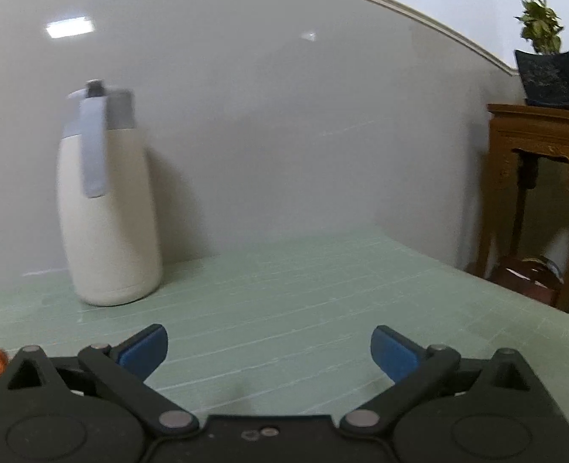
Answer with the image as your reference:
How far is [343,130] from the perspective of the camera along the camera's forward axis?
1.917 feet

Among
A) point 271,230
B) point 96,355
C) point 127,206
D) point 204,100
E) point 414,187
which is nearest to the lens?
point 96,355

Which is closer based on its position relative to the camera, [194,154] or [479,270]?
[194,154]

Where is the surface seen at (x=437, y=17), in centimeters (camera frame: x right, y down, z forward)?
(42.8, -59.6, 65.0)

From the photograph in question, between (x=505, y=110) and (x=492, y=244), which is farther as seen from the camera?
(x=492, y=244)

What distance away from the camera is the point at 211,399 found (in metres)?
0.211

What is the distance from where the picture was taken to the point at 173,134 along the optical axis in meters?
0.453

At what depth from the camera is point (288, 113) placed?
0.528 meters

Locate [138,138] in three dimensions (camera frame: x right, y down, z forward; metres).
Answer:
(-0.180, -0.119, 0.353)

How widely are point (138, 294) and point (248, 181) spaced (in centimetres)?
26.2

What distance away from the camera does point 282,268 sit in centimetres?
45.9

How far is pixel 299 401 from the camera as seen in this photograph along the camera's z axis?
0.690 feet

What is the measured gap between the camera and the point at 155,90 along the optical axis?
1.392 ft

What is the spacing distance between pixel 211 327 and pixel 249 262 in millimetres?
184

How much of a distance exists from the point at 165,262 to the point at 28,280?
0.807ft

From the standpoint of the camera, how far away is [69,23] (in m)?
0.331

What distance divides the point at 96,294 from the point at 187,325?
0.131 m
